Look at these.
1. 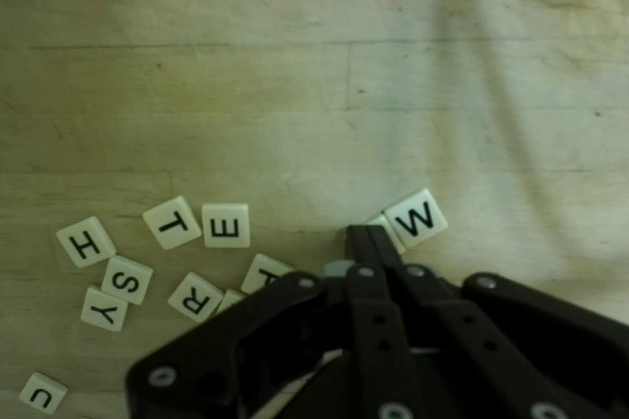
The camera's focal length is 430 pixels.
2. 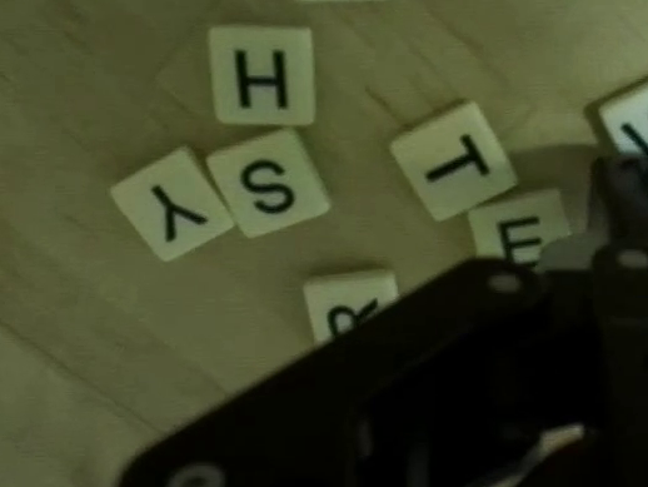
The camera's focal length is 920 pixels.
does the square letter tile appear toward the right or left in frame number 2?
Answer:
right
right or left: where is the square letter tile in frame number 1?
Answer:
left
